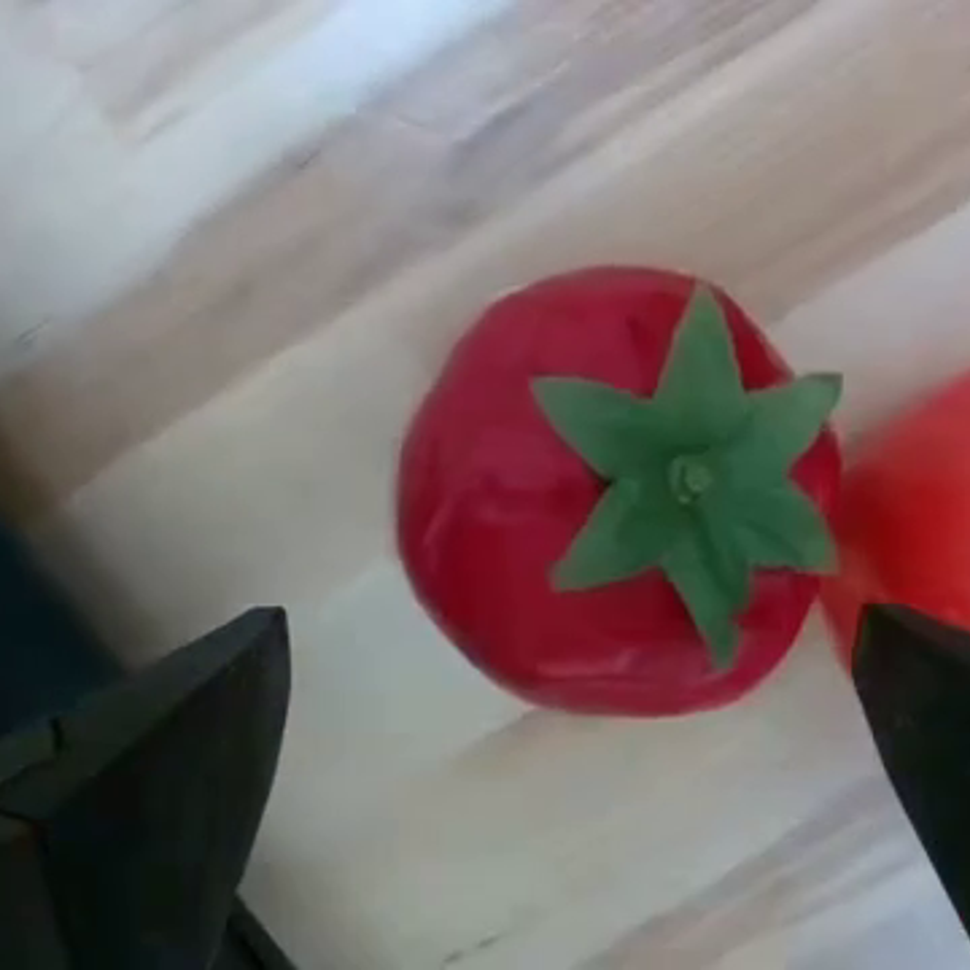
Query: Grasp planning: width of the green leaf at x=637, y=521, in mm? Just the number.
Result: 10
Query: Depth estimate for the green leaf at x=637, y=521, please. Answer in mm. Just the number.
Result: 114
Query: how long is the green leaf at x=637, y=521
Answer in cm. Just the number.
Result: 1.7
